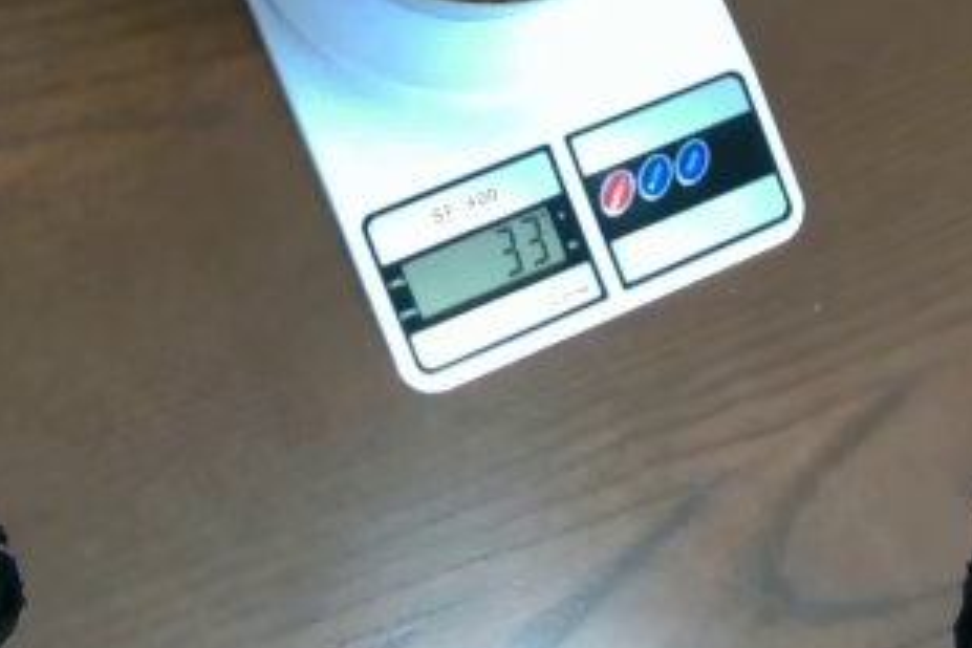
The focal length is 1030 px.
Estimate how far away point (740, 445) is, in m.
0.36
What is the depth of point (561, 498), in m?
0.35
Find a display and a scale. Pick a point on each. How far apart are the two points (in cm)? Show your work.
Display: pixel (463, 272), depth ≈ 33.5 cm
Scale: pixel (545, 149), depth ≈ 34.2 cm
Offset across the image ≈ 4.9 cm
Depth offset = 34.2 − 33.5 = 0.7 cm
Distance = √(offset across the image² + depth offset²) = √(4.9² + 0.7²) = 4.9 cm
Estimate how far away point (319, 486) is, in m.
0.34
